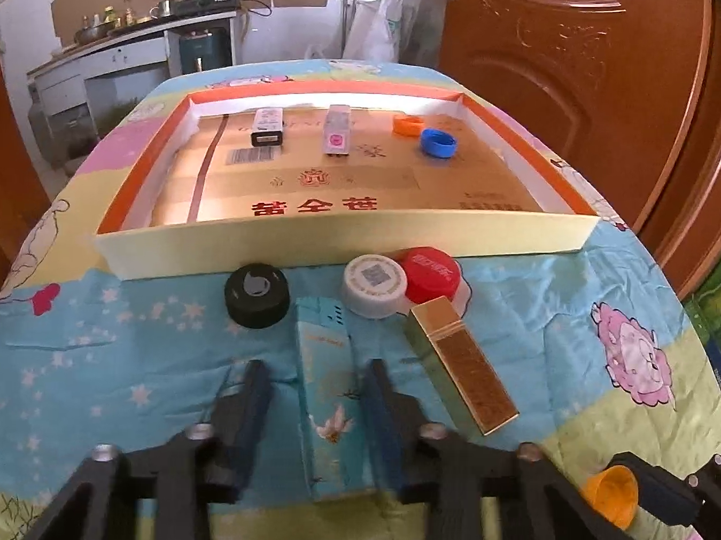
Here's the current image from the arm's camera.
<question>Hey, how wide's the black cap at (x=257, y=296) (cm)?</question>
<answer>2.9cm</answer>
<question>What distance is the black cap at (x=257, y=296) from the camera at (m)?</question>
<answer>0.140m</answer>
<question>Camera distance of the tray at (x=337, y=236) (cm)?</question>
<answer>15.1cm</answer>
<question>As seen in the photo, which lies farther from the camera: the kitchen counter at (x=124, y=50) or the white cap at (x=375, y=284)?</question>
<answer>The kitchen counter</answer>
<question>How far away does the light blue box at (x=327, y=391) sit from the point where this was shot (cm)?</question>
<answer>11.4cm</answer>
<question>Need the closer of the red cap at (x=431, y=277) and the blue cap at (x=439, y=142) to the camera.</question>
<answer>The red cap</answer>
